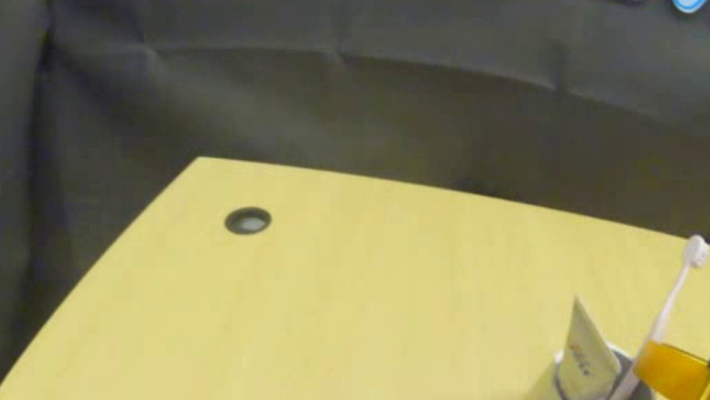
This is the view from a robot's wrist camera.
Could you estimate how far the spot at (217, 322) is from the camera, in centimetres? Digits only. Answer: 36.9
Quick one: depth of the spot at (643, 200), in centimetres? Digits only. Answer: 58.6
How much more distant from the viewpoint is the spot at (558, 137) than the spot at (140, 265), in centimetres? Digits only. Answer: 15.5
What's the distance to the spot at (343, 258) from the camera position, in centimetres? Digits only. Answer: 47.4
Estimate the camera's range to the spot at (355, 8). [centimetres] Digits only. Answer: 59.0
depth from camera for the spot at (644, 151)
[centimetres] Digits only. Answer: 55.8
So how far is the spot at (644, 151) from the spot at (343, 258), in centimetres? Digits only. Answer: 48.6
